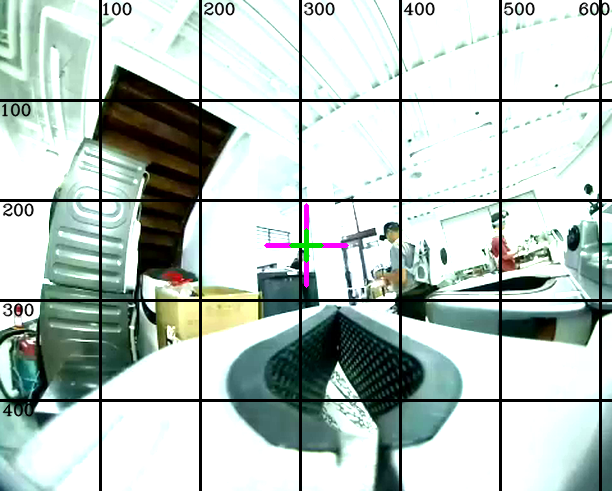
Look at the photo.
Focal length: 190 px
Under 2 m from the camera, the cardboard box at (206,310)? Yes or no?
Yes
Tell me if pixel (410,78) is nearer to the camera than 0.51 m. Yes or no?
No
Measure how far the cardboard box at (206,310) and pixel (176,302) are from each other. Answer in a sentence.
As the crow flies, the cardboard box at (206,310) to pixel (176,302) is 0.16 m.
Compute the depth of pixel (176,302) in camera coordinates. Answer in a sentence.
Pixel (176,302) has a depth from the camera of 0.90 m.
